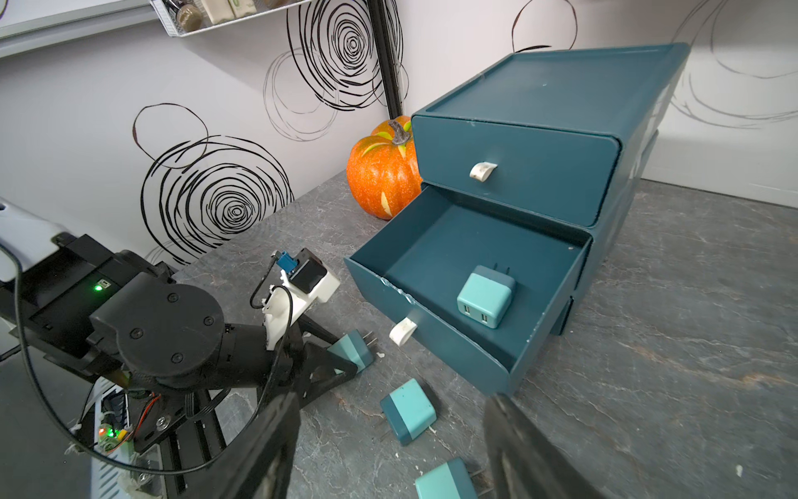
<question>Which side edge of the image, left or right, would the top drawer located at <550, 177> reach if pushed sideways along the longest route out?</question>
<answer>Left</answer>
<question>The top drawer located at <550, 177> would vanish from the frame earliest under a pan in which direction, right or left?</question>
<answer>Left</answer>
